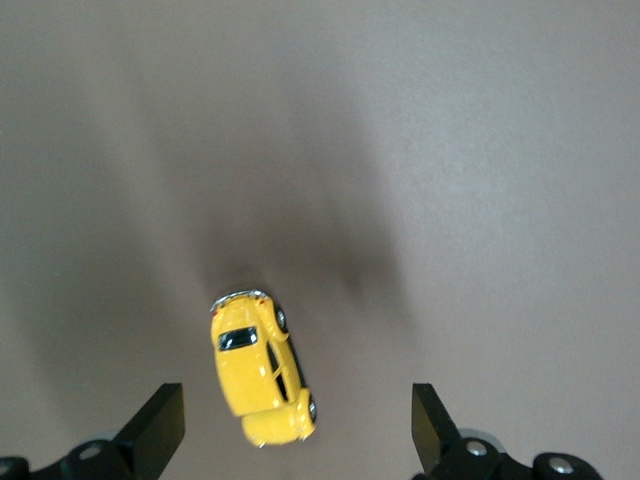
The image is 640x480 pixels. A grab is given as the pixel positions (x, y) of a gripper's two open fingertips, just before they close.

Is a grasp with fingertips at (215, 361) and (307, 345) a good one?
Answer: Yes

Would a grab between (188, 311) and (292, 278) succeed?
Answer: No

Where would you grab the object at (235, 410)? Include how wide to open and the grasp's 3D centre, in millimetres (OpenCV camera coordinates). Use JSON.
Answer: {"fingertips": [[214, 379], [318, 353]], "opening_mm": 76, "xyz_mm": [-39, 82, 260]}

